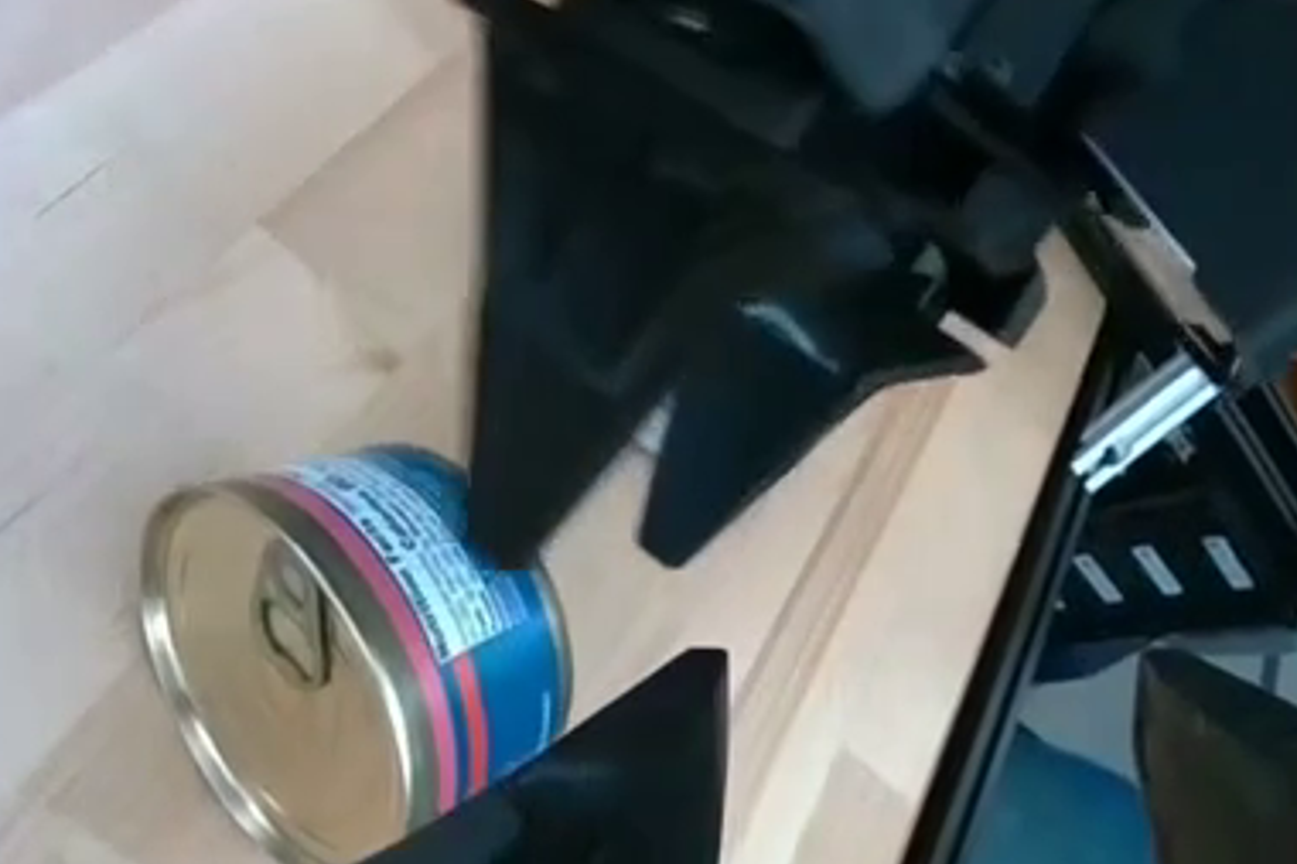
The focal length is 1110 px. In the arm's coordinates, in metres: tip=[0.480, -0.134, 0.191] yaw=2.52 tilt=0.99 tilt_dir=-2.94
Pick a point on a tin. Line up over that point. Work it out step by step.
Tin: pixel (353, 647)
Where the gripper would land: (328, 776)
Offset right in the image ≈ -0.007 m (measured in the arm's xy plane; from this camera angle, the point appears right of the landing spot)
Offset up in the image ≈ 0.021 m
Image right, in the arm's axes = (cos(yaw), sin(yaw)) = (cos(2.52), sin(2.52)) = (-0.813, 0.582)
Image up, in the arm's axes = (-sin(yaw), cos(yaw)) = (-0.582, -0.813)
Move = offset right × image right + offset up × image up = -0.007 × (-0.813, 0.582) + 0.021 × (-0.582, -0.813) = (-0.007, -0.021) m
New position = tip + move = (0.480, -0.134) + (-0.007, -0.021) = (0.473, -0.155) m
Length of the move = √((-0.007)² + (-0.021)²) = 0.022 m
Already lined up (within 0.02 m)? 0.022 ≥ 0.02, so no
